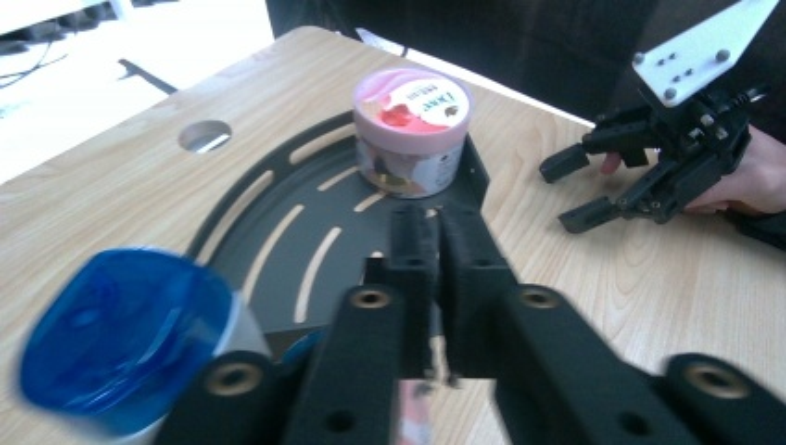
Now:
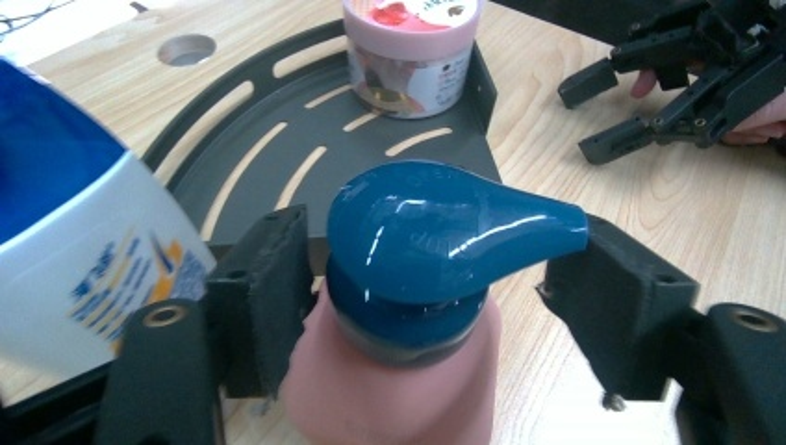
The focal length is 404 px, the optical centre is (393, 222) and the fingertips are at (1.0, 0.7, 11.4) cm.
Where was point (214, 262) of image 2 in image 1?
[269, 349]
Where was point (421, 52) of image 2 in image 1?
[424, 148]
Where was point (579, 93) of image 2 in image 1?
[557, 172]
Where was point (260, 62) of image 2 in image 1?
[279, 153]
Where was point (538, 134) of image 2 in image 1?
[525, 208]
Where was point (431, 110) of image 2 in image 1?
[431, 191]
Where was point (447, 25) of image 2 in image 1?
[445, 124]
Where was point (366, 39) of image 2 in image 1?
[375, 138]
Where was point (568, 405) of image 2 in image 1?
out of view
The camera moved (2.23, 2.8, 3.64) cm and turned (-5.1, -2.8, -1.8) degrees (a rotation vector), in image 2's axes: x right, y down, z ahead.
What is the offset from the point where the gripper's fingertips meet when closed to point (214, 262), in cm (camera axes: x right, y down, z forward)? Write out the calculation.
In image 1: (269, 349)
Lens distortion: small
Without the rotation = (269, 349) rotated by (5.1, 2.8, 1.8) degrees = (290, 306)
Shift in x = 290 - 214 = 76 px
Pixels from centre = 290 - 393 = -103 px
Depth = (focal length * move right - pixels from centre * move ahead) / shift = (404 * 2.23 - (-103) * 3.64) / 76 = (900.92 - (-374.92)) / 76 = 1275.84 / 76 = 16.8 cm
Right of the camera = (x - centre x) * depth / focal length = (214 - 393) * 16.8 / 404 = -7.4 cm
Down from the camera = (y - centre y) * depth / focal length = (262 - 222) * 16.8 / 404 = 1.7 cm
Offset = (right, down, depth) - fingertips = (-7.4, 1.7, 16.8) - (1.0, 0.7, 11.4) = (-8.4, 1.0, 5.4) cm
Between the fingers? no
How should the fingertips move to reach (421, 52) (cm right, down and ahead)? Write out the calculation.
In image 1: (424, 148)
Lens distortion: small
Without the rotation = (424, 148) rotated by (5.1, 2.8, 1.8) degrees = (448, 111)
Shift in y = 111 - 52 = 59 px
Pixels from centre = 111 - 222 = -111 px
Depth = (focal length * move down - pixels from centre * move ahead) / shift = (404 * 2.8 - (-111) * 3.64) / 59 = (1131.2 - (-404.04)) / 59 = 1535.24 / 59 = 26.0 cm
Right of the camera = (x - centre x) * depth / focal length = (421 - 393) * 26.0 / 404 = 1.8 cm
Down from the camera = (y - centre y) * depth / focal length = (52 - 222) * 26.0 / 404 = -10.9 cm
Offset = (right, down, depth) - fingertips = (1.8, -10.9, 26.0) - (1.0, 0.7, 11.4) = (0.8, -11.6, 14.6) cm
Between the fingers? no
